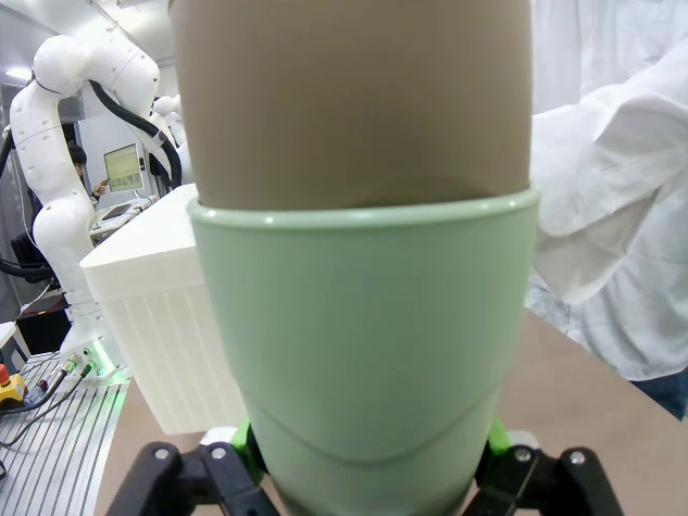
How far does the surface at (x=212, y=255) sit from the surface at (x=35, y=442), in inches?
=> ~32.6 inches.
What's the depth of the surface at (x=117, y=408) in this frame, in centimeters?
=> ~64.7 centimeters.
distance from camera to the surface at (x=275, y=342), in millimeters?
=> ~66 millimeters.
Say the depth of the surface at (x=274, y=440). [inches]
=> ~3.2 inches.
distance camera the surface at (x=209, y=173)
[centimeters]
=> ~6.3 centimeters.
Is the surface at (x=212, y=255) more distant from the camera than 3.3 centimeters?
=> Yes.
